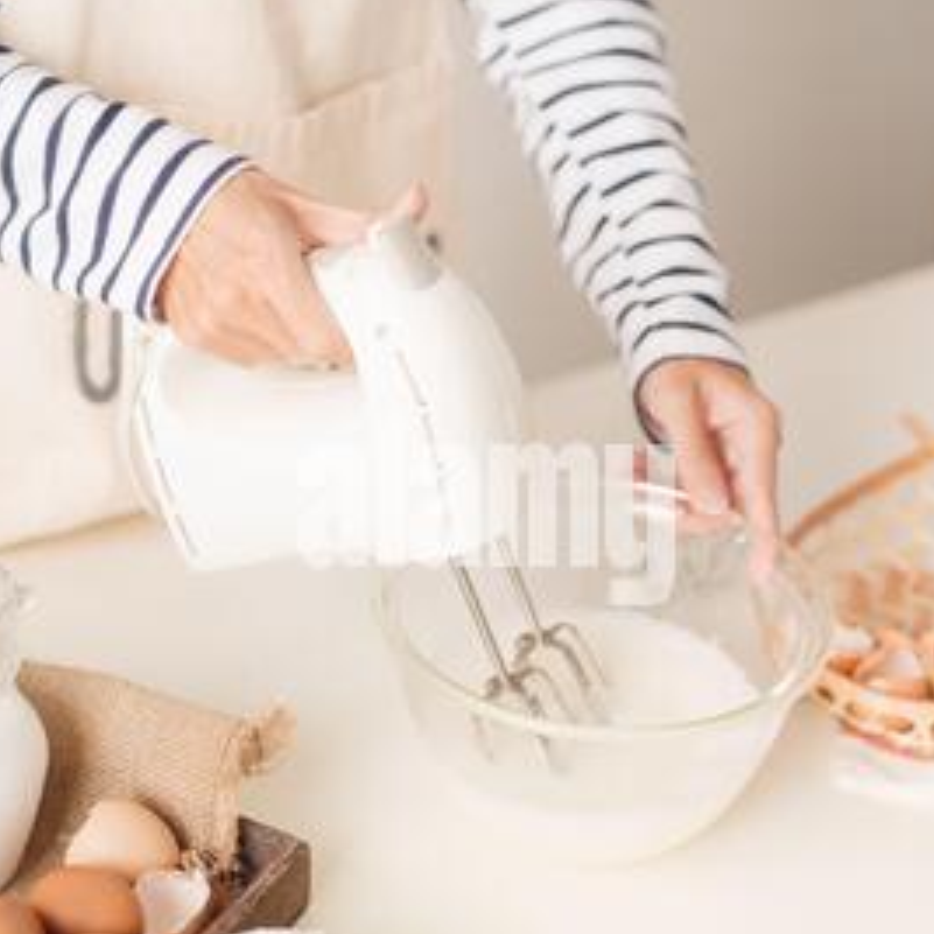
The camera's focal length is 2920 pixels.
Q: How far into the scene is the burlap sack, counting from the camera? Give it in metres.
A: 1.25 m
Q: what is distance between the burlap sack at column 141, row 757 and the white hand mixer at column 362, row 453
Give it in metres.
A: 0.17 m
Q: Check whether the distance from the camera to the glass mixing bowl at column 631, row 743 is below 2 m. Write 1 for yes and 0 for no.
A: 1
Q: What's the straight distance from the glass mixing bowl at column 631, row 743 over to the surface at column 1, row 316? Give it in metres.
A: 0.40 m
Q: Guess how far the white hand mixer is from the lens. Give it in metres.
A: 1.21 m
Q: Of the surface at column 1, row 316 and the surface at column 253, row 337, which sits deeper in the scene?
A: the surface at column 1, row 316
